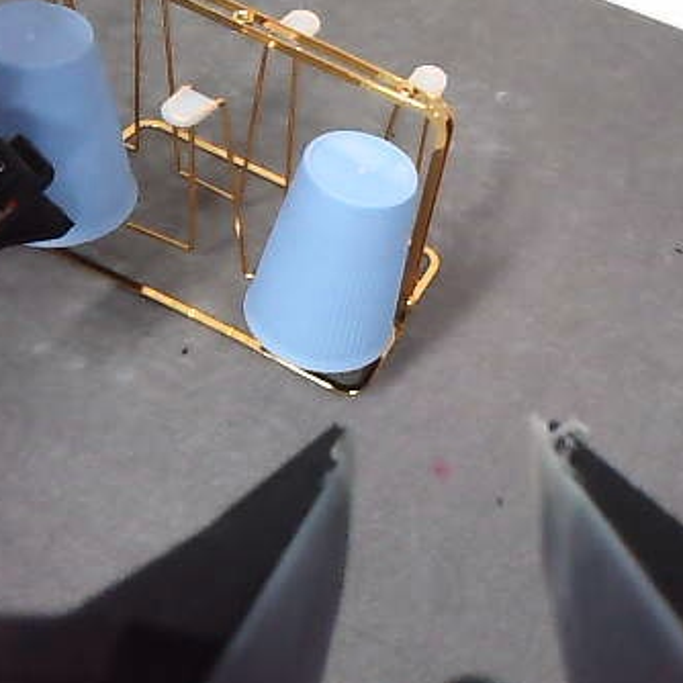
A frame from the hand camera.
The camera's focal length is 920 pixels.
[INFO] TCP to the cup near (41, 88) along tool axis: 318 mm
[INFO] the cup near (41, 88) left/right from fingers: left 194 mm
